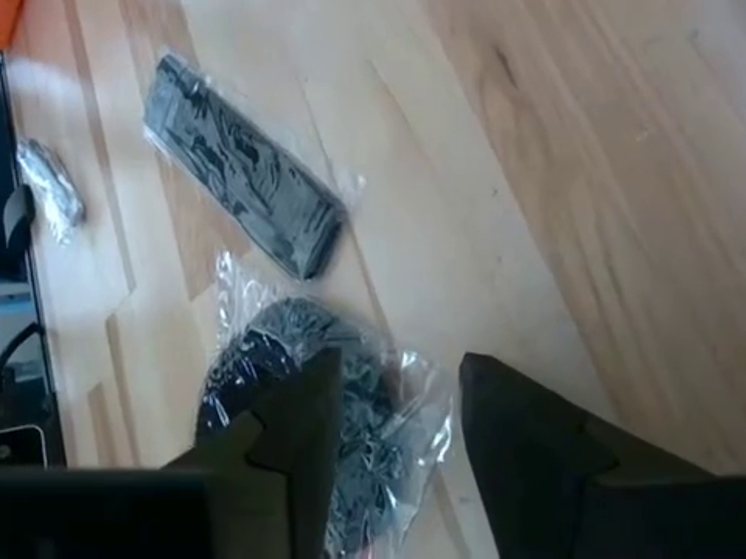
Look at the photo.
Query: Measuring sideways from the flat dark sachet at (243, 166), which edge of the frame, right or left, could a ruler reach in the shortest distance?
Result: left
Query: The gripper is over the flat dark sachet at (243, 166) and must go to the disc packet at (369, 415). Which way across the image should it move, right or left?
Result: right
